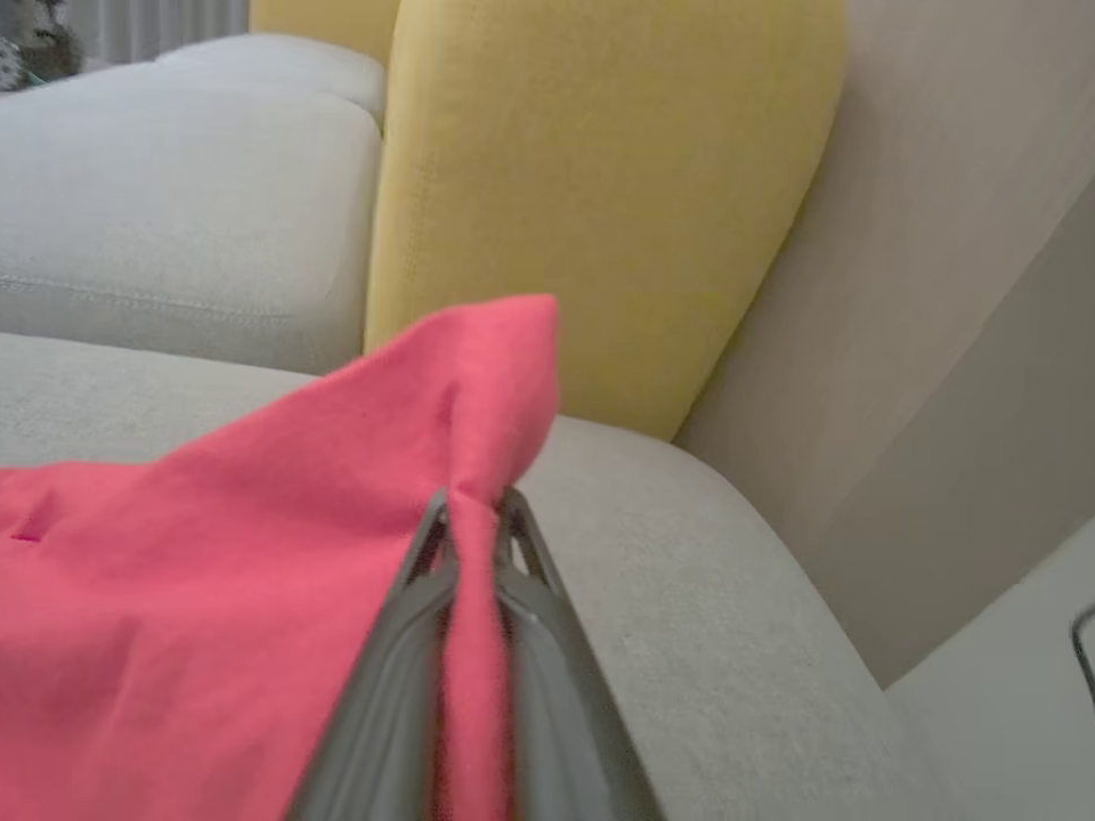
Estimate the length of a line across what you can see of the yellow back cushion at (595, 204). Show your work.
Real size ~ 30.8 cm
Edge pixels: (381, 184), (791, 223)
Size in pixels = sqrt((791 - 381)**2 + (223 - 184)**2) = 412 px
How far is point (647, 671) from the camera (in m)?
0.236
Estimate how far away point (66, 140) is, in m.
0.613
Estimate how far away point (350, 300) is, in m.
0.575
